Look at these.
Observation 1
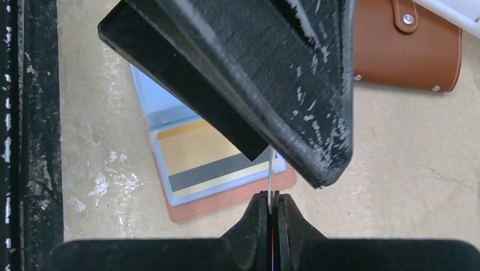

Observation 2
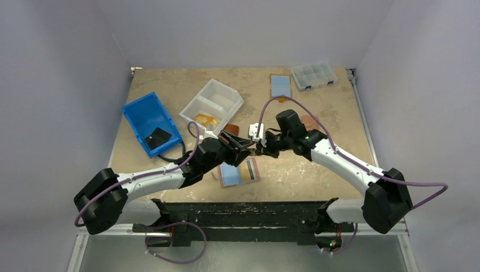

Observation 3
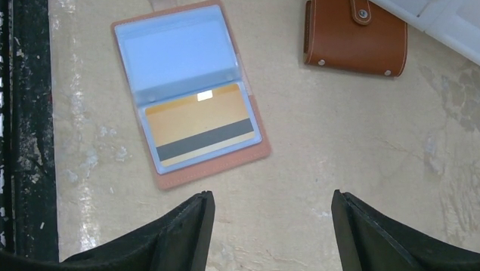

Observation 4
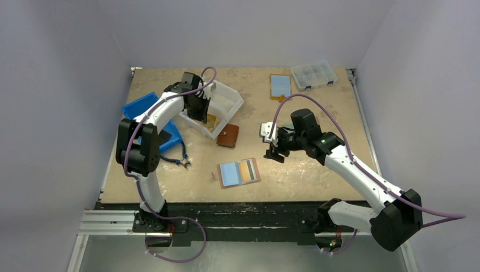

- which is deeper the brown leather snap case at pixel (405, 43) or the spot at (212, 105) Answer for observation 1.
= brown leather snap case at pixel (405, 43)
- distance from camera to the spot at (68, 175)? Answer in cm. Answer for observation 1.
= 27.3
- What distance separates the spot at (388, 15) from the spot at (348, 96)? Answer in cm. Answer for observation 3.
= 9.4
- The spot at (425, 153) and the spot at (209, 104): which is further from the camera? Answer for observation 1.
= spot at (425, 153)
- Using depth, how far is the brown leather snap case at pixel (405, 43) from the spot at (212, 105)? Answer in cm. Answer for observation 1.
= 21.2
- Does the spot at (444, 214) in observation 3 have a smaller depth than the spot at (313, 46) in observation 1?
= no
